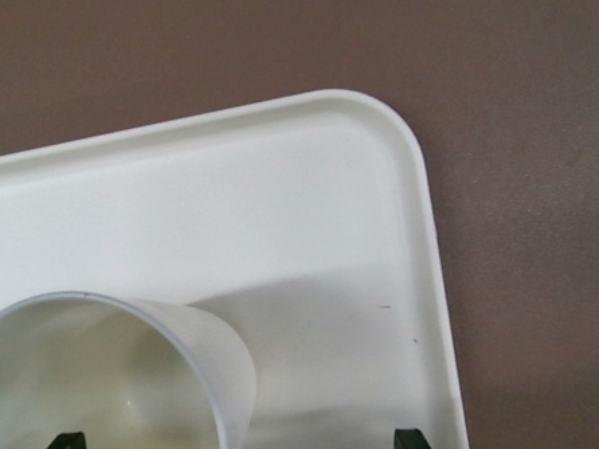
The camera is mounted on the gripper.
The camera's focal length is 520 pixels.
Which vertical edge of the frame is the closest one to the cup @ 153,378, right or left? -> left
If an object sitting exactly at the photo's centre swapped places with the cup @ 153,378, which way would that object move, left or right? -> left
